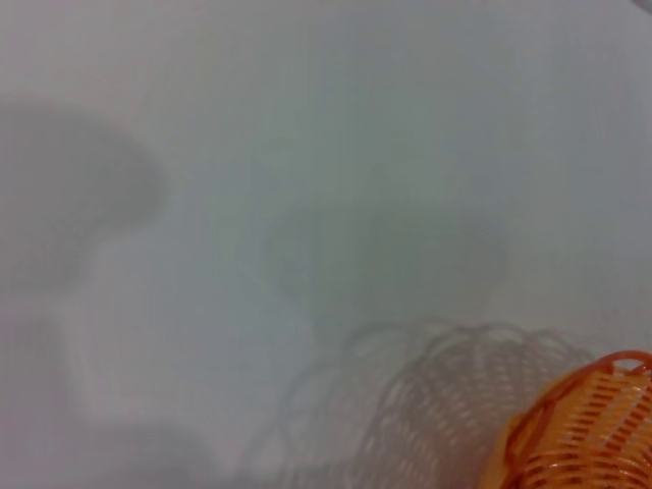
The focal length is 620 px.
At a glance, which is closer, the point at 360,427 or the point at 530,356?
the point at 360,427

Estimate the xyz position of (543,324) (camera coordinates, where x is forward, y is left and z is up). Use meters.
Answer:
(0.274, -0.098, -0.034)

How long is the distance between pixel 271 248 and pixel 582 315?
16.7cm

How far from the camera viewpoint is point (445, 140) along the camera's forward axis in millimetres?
263

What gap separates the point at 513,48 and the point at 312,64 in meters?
0.13

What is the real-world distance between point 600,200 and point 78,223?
0.852ft

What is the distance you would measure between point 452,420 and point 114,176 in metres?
0.15

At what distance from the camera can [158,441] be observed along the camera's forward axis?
169mm

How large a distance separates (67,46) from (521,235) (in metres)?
0.20

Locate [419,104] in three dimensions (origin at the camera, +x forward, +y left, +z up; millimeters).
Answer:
(258, -41, 59)

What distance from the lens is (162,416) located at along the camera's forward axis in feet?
0.56

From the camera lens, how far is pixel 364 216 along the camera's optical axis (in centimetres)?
22.8

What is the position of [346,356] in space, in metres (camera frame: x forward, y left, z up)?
(0.210, -0.009, -0.037)

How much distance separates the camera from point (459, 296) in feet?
0.81

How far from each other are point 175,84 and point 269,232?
0.06 metres

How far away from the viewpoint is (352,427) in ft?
0.68

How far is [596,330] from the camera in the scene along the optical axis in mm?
295

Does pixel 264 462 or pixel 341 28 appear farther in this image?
pixel 341 28

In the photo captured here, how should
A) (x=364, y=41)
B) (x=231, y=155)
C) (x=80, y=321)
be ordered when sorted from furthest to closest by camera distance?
1. (x=364, y=41)
2. (x=231, y=155)
3. (x=80, y=321)

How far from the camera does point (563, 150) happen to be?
31.2cm

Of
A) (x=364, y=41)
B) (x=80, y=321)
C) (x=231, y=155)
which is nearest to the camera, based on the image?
(x=80, y=321)

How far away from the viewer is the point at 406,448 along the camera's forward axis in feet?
0.71

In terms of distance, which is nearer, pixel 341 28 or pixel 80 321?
pixel 80 321
